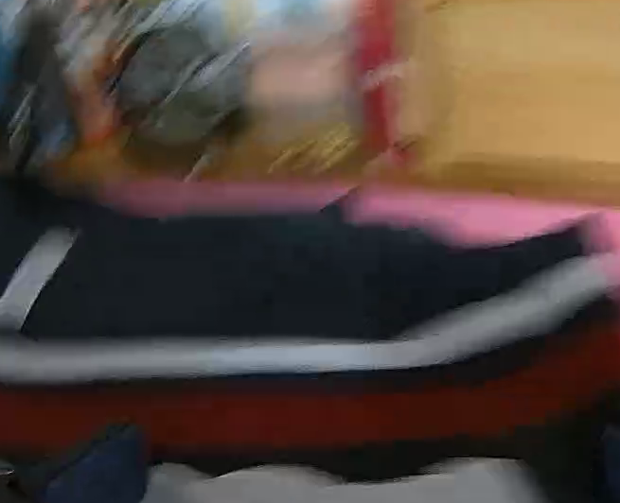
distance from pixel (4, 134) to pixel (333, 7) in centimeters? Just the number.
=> 20.2
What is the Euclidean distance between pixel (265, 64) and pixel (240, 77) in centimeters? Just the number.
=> 1.8
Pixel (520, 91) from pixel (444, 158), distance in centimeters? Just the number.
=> 4.6
